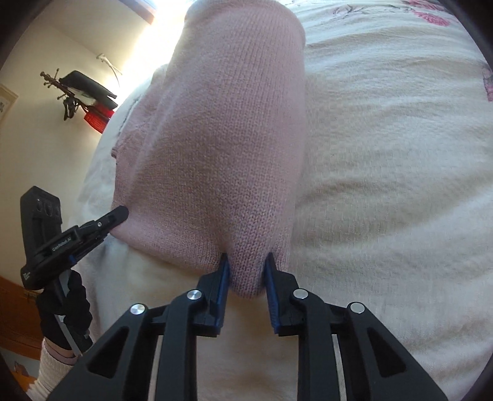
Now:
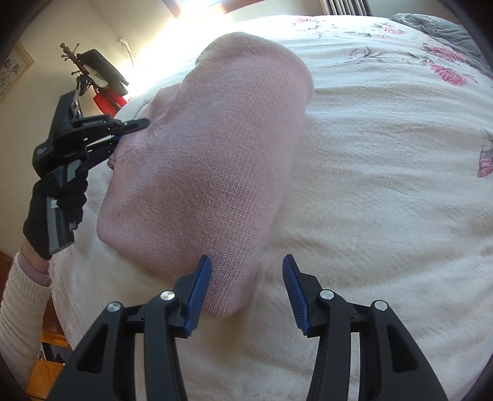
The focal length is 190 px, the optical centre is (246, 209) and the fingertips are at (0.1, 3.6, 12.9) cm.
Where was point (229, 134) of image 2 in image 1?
[229, 79]
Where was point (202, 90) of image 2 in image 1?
[188, 54]
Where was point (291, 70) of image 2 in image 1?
[278, 15]
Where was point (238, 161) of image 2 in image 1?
[246, 104]
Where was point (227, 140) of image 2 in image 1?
[228, 86]
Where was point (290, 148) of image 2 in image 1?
[300, 88]
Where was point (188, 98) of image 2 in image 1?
[175, 68]
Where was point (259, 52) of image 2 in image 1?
[239, 4]
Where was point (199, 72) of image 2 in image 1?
[181, 41]
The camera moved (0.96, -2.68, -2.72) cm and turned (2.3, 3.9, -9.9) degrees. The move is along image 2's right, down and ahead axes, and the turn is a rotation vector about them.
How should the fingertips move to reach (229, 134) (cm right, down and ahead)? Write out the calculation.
Same point in image 1: (229, 79)
Lens distortion: too large to triangulate
Estimated depth ≈ 13.5 cm
Right of the camera ≈ -1.3 cm
Down from the camera ≈ -5.7 cm
Offset = (right, down, depth) - fingertips = (-1.3, -5.7, 13.5) - (0.1, 3.6, 12.9) = (-1.4, -9.3, 0.6) cm
Would closing now pinch that exact spot? no
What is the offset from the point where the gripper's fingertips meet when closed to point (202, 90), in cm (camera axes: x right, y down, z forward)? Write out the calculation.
Same point in image 1: (188, 54)
Lens distortion: too large to triangulate
Estimated depth ≈ 15.6 cm
Right of the camera ≈ -4.3 cm
Down from the camera ≈ -11.8 cm
Offset = (right, down, depth) - fingertips = (-4.3, -11.8, 15.6) - (0.1, 3.6, 12.9) = (-4.4, -15.4, 2.7) cm
Would closing now pinch that exact spot? no
